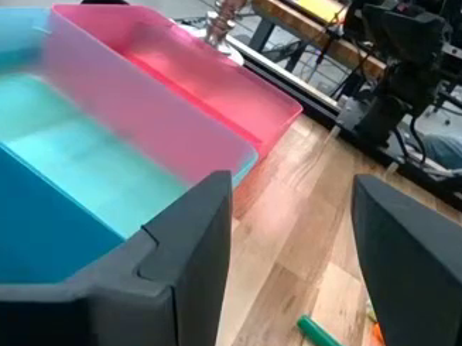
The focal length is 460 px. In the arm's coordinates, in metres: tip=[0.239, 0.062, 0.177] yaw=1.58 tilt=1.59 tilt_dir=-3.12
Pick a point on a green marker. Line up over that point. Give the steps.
Green marker: pixel (320, 338)
Where the gripper would land: below the image
Error right in the image ~ 0.120 m
Error up in the image ~ 0.160 m
Image right, in the arm's axes = (cos(yaw), sin(yaw)) = (cos(1.58), sin(1.58)) = (-0.009, 1.000)
Image up, in the arm's axes = (-sin(yaw), cos(yaw)) = (-1.000, -0.009)
Move = error right * image right + error up * image up = 0.120 * (-0.009, 1.000) + 0.160 * (-1.000, -0.009) = (-0.161, 0.119) m
New position = tip + move = (0.239, 0.062) + (-0.161, 0.119) = (0.078, 0.181) m
Length of the move = sqrt((-0.161)**2 + 0.119**2) = 0.200 m
Lined up already (within 0.02 m)? 0.200 >= 0.02, so no
